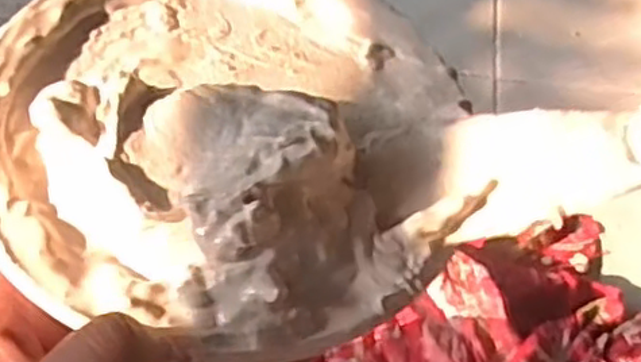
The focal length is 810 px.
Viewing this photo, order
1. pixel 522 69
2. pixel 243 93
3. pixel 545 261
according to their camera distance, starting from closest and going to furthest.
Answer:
pixel 243 93
pixel 545 261
pixel 522 69

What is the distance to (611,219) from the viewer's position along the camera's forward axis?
76.4 centimetres

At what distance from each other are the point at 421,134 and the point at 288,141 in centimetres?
5.7

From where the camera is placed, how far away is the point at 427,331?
0.62m

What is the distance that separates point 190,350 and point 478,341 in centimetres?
43.3

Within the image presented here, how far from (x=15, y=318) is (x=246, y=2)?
0.16 m

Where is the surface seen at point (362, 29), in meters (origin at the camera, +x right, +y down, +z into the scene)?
(0.016, -0.060, 0.323)

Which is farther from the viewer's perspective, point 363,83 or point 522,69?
point 522,69

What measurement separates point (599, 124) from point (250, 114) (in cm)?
10.9

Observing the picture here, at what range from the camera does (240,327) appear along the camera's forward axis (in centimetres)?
23.6

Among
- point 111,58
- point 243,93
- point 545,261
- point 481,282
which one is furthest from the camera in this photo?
point 545,261

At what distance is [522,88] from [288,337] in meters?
0.63

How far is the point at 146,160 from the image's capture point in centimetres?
25.5

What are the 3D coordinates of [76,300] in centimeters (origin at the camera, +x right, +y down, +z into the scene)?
(-7.2, 3.5, 23.5)

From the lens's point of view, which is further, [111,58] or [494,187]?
[111,58]

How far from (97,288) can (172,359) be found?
37 millimetres

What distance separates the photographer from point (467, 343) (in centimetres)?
62.5

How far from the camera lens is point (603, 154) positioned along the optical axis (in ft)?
0.85

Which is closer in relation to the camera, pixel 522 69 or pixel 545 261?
pixel 545 261

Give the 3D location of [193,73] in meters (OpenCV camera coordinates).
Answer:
(-0.048, -0.040, 0.302)

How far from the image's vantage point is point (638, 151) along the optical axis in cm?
25.4

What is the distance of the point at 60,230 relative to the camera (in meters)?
0.25

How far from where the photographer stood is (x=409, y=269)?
25.7 centimetres
